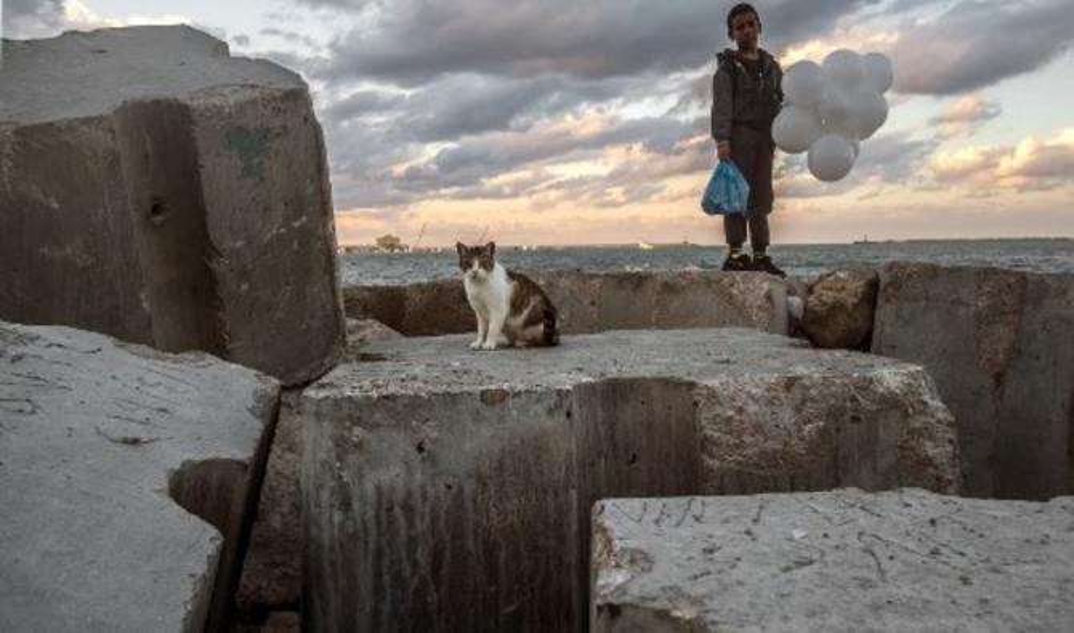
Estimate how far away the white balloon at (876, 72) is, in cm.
752.7
